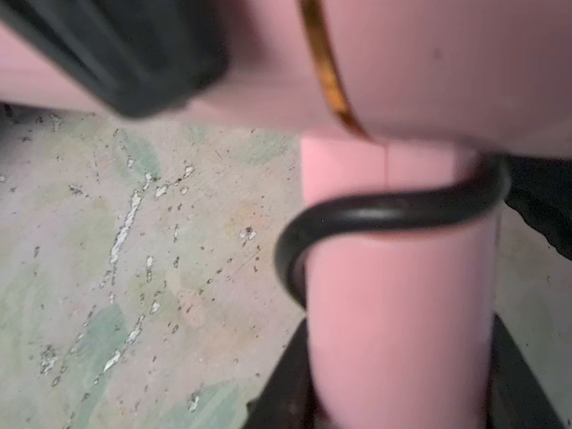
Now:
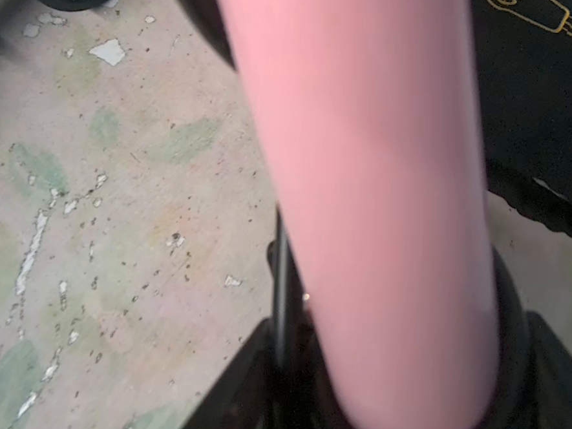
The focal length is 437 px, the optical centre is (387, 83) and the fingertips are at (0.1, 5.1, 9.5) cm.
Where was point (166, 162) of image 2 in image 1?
[245, 162]
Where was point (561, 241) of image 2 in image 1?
out of view
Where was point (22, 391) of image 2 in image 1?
[109, 348]
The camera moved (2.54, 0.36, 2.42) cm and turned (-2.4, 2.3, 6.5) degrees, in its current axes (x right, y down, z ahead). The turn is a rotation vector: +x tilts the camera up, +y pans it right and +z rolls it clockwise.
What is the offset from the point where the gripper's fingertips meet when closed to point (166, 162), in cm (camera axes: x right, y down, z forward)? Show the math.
Match in image 1: (245, 162)
Lens distortion: small
With the camera's turn undone = (245, 162) rotated by (2.4, -2.3, -6.5) degrees = (235, 161)
Parallax in x = 235 - 166 = 69 px
Pixels from centre = 235 - 387 = -152 px
Depth = (focal length * move right - pixels from centre * move ahead) / parallax = (437 * 2.54 - (-152) * 2.42) / 69 = (1109.98 - (-367.84)) / 69 = 1477.82 / 69 = 21.4 cm
Right of the camera ≈ -10.9 cm
Down from the camera ≈ 3.6 cm
Offset = (right, down, depth) - fingertips = (-10.9, 3.6, 21.4) - (0.1, 5.1, 9.5) = (-11.0, -1.5, 11.9) cm
Would closing now pinch that exact spot? no
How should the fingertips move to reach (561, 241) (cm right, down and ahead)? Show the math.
Match in image 1: out of view, so can't triangulate
Estimated depth ≈ 22.7 cm
Right of the camera ≈ 9.1 cm
Down from the camera ≈ 7.7 cm
Offset = (right, down, depth) - fingertips = (9.1, 7.7, 22.7) - (0.1, 5.1, 9.5) = (9.0, 2.6, 13.2) cm
Would closing now pinch that exact spot? no
